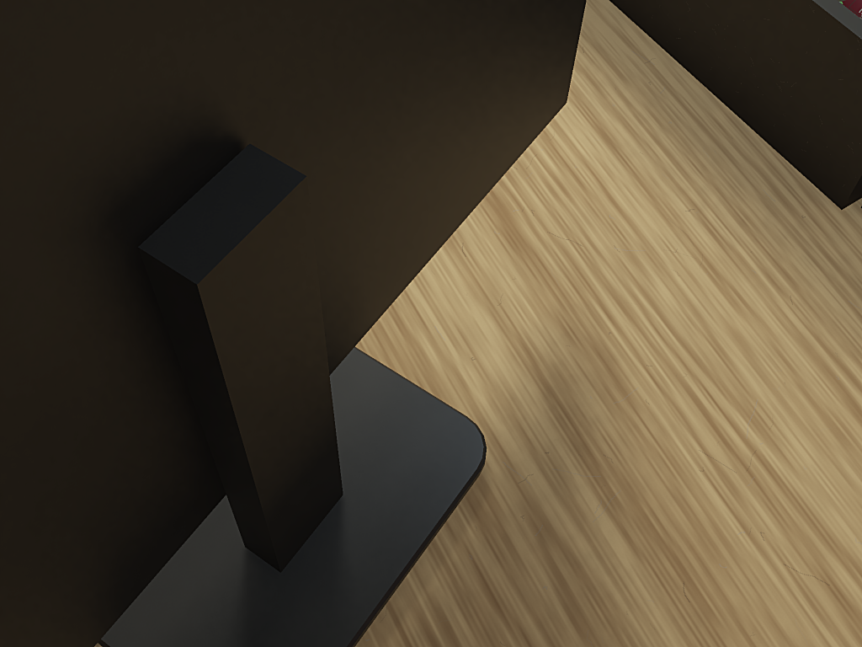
i need the depth for the point at x=528, y=451
Round it.
Answer: around 0.60 m
How much is the distance from the point at x=528, y=451 to the point at x=665, y=1? Round it.
Answer: around 0.37 m
What distance is the point at x=425, y=273 from the camera at? Round it.
Answer: around 0.67 m
